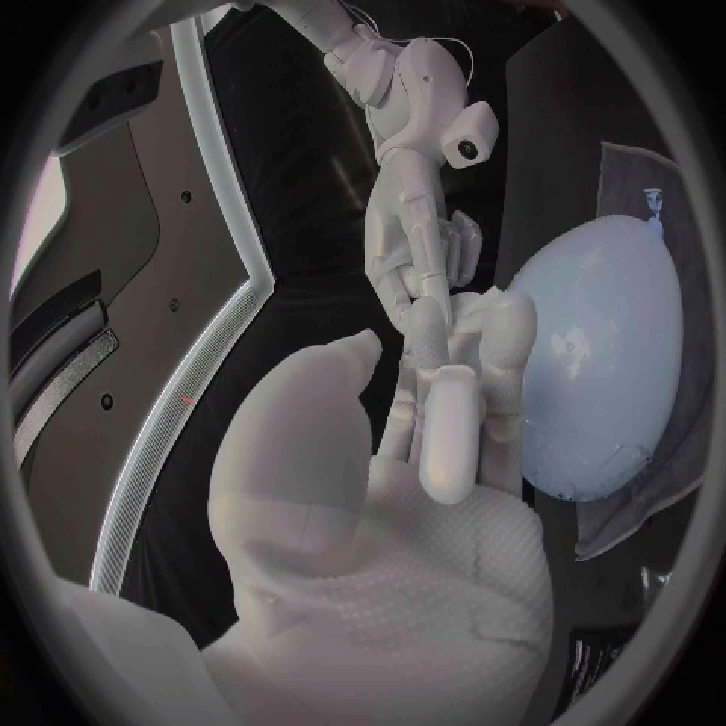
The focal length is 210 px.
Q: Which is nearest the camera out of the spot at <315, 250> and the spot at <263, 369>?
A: That's the spot at <263, 369>.
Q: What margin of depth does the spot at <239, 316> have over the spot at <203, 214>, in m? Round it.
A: The spot at <239, 316> is farther by 0.4 m.
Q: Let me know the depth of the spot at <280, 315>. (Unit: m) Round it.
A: The camera is 1.3 m from the spot at <280, 315>.
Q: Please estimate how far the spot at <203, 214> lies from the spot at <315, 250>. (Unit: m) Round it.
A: Roughly 0.8 m.
